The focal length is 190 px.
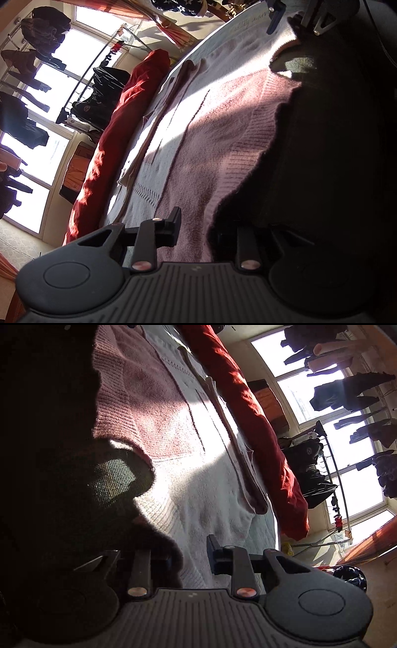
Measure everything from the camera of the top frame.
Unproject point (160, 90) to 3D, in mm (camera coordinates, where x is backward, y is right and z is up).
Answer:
(-772, -160, 345)

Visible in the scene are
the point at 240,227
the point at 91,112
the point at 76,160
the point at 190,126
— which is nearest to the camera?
the point at 240,227

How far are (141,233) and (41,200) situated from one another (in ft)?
9.344

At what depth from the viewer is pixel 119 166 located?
77.8cm

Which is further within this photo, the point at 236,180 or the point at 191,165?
the point at 191,165

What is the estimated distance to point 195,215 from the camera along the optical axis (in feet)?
0.581

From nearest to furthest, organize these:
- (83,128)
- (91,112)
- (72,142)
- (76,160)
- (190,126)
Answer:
(190,126)
(91,112)
(76,160)
(83,128)
(72,142)

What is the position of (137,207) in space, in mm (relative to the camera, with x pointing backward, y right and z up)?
(-329, -111, -74)

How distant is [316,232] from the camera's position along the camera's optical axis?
93 millimetres

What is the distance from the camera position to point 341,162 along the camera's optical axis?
0.095m

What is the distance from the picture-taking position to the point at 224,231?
96mm

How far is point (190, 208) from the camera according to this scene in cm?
18.9

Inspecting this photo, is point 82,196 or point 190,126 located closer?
point 190,126

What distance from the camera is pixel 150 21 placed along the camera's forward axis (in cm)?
164.4

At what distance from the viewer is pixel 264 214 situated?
0.123 m

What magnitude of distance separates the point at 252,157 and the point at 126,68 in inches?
116.50

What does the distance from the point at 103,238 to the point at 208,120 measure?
7.61 inches

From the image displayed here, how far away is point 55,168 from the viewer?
204.4 cm

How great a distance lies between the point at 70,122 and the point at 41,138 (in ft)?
1.536

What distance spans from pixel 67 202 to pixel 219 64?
262.8cm

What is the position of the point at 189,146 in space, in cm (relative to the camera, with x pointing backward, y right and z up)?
(-24.8, -0.9, 2.9)

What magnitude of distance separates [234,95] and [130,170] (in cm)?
30.5

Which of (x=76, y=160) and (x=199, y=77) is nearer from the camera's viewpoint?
(x=199, y=77)
